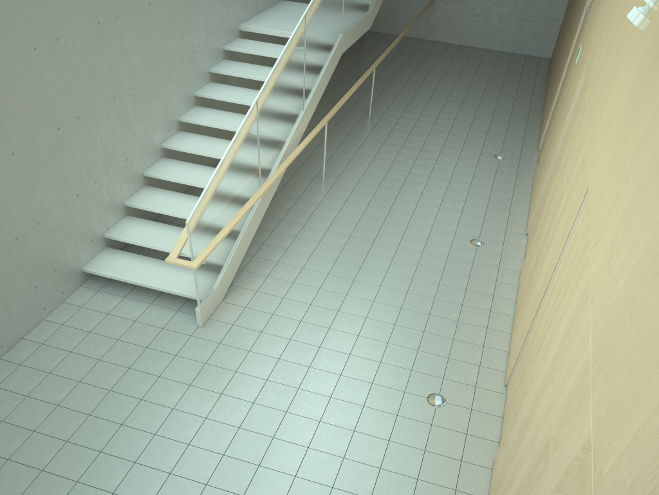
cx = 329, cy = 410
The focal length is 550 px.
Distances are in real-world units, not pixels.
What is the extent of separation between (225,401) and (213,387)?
8.8 inches

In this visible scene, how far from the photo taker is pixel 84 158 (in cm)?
564

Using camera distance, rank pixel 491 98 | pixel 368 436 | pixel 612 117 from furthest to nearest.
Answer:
pixel 491 98 > pixel 368 436 > pixel 612 117

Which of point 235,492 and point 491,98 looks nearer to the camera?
point 235,492

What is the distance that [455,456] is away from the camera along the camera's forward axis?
4757 mm

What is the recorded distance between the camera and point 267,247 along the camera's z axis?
6.85m

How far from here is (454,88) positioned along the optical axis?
1137cm

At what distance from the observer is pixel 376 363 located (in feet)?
18.1

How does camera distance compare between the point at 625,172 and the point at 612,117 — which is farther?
the point at 612,117

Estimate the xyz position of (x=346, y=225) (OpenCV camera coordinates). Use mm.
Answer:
(229, -2493, 7334)

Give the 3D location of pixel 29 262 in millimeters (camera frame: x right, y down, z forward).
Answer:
(-2903, -1440, 5299)

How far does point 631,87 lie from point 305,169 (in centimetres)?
580

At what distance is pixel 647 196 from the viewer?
7.84ft

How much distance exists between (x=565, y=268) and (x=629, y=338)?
84.1 inches

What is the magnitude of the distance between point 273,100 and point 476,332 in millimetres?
3383

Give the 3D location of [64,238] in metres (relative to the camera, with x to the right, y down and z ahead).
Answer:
(-2.74, -1.79, 5.66)

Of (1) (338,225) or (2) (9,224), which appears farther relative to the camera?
(1) (338,225)

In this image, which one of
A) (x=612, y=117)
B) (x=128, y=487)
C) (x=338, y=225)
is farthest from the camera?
(x=338, y=225)

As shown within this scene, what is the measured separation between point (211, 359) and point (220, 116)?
3782mm

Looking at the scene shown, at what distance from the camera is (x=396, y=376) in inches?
213

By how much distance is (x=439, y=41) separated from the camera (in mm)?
13743

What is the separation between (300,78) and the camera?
260 inches

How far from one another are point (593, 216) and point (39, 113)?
15.6ft
